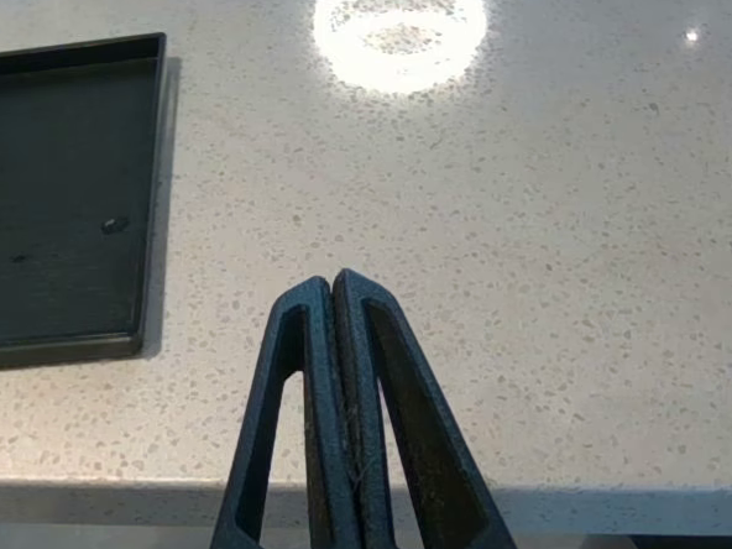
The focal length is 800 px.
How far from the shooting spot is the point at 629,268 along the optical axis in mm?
364

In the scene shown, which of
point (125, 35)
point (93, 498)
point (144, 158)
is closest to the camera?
point (93, 498)

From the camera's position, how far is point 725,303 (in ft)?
1.151

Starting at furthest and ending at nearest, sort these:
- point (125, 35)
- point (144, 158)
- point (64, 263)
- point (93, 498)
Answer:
point (125, 35), point (144, 158), point (64, 263), point (93, 498)

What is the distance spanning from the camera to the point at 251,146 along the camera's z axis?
425mm

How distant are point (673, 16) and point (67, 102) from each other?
357 millimetres

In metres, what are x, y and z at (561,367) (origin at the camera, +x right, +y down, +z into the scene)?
(0.077, 0.038, 0.328)

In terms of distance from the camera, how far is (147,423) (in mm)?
304

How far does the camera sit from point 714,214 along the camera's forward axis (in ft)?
1.273

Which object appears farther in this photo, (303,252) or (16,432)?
(303,252)

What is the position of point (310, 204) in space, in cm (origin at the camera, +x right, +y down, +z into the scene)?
(-2.8, -3.3, 39.4)

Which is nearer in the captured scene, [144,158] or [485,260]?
[485,260]

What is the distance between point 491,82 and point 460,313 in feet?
0.555

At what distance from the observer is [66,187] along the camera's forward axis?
40.2cm

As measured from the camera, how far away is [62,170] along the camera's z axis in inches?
16.18

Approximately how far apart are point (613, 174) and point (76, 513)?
29.3 cm

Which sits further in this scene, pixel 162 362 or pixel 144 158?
pixel 144 158

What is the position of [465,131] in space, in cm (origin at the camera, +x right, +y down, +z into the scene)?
(5.0, -7.3, 43.0)

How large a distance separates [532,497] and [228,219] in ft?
0.628

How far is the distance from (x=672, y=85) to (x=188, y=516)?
338 millimetres

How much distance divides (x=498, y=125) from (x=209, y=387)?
21.5 centimetres

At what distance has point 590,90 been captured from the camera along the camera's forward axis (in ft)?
1.482

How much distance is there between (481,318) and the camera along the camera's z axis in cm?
34.4
